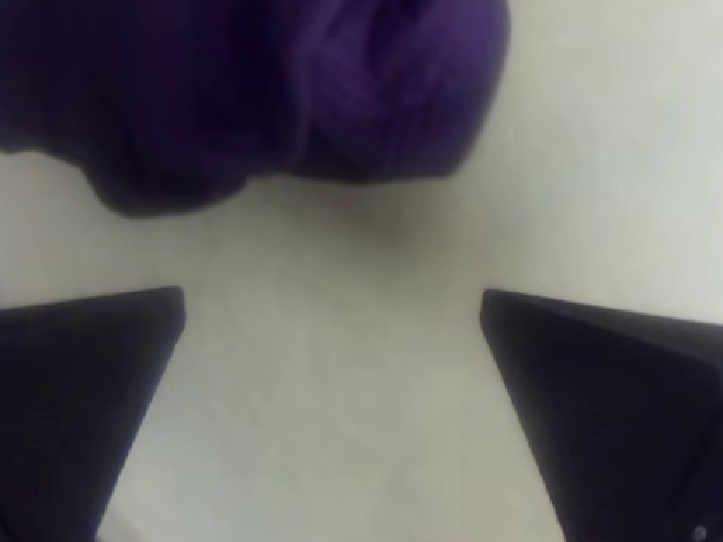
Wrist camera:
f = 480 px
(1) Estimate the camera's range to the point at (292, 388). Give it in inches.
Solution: 7.4in
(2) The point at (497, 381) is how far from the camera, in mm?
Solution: 141mm
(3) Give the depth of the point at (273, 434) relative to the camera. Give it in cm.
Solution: 19.8cm
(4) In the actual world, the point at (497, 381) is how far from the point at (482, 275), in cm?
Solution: 3.3cm
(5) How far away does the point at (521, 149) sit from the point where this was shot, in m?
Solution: 0.125m
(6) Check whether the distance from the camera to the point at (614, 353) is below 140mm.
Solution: yes
